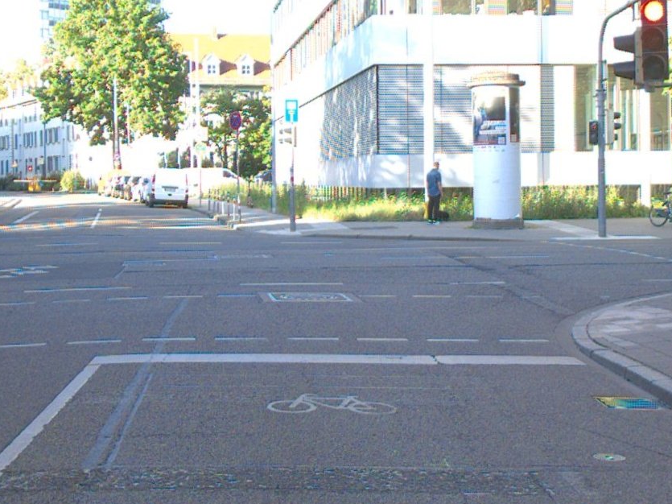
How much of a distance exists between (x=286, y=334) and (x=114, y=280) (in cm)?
733

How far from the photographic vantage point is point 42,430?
824 centimetres

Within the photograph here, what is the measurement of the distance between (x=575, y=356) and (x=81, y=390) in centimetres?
451

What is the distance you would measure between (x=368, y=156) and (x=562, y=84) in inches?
299

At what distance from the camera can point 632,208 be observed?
41126mm

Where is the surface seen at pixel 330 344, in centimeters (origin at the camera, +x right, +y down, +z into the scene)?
(-5, 82, 1235)

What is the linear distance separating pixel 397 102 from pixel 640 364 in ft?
120

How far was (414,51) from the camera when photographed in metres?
46.8

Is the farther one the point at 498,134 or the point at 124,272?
the point at 498,134

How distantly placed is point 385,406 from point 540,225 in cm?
2845

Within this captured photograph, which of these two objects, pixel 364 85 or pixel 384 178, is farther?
pixel 364 85

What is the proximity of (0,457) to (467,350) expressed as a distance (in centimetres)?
556

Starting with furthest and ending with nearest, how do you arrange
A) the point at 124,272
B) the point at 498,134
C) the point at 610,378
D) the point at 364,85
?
the point at 364,85 → the point at 498,134 → the point at 124,272 → the point at 610,378

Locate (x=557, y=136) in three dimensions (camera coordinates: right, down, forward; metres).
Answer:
(8.17, -4.07, 47.80)

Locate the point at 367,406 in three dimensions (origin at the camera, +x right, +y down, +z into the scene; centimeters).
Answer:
(21, 101, 904)

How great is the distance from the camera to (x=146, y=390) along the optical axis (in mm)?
9620

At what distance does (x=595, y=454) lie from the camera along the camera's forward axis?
7.57 metres

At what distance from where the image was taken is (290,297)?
16.5 m

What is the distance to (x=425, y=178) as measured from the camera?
47108 mm

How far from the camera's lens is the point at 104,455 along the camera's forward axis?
24.2ft

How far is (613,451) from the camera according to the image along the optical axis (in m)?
7.72

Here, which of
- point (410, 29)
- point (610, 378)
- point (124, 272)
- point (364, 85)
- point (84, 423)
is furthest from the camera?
point (364, 85)
